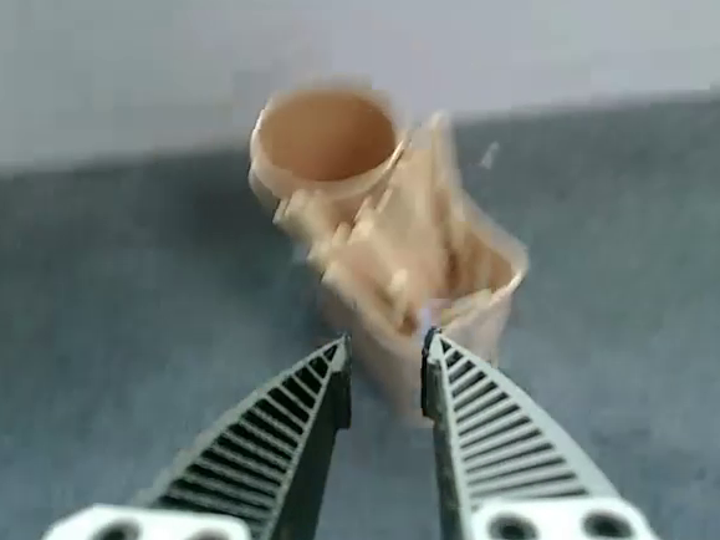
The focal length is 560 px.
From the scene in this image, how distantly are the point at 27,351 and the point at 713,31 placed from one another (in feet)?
2.015

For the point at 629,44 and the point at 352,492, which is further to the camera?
the point at 629,44

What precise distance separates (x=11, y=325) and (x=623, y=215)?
0.509 m

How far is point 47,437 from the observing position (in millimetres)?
408

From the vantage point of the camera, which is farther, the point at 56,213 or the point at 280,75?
the point at 56,213

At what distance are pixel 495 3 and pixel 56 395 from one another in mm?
445

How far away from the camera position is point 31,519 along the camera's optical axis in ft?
1.237

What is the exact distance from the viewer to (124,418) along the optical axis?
40.8 cm

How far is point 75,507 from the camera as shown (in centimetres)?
37.7

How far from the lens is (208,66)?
0.458 meters

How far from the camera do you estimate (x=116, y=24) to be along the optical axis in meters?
0.425

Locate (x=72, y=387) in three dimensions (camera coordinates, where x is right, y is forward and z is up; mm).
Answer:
(-215, 427, -88)

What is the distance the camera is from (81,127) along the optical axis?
1.641 feet

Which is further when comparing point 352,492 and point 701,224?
point 701,224

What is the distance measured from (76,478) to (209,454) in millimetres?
358

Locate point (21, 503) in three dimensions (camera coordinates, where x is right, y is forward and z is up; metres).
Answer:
(-0.228, 0.383, -0.157)

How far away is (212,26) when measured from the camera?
1.415 ft

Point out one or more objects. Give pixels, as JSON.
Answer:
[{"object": "cup", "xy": [326, 139]}]
